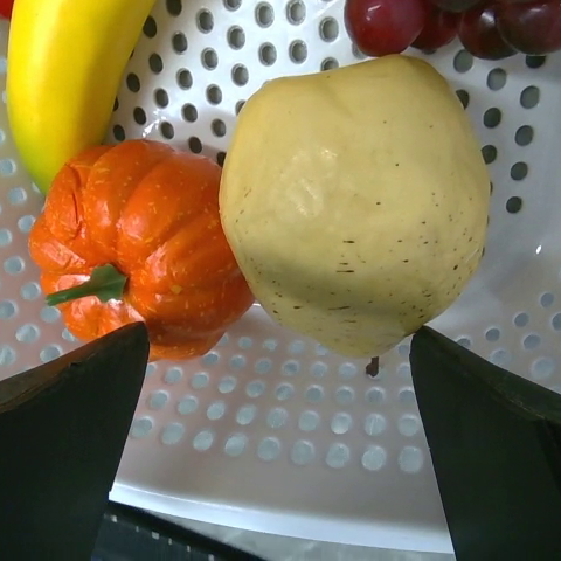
Question: what depth is the basket at <268, 433> at
Roughly is fine. Say it as you would aloud.
Answer: One hundred eighty millimetres

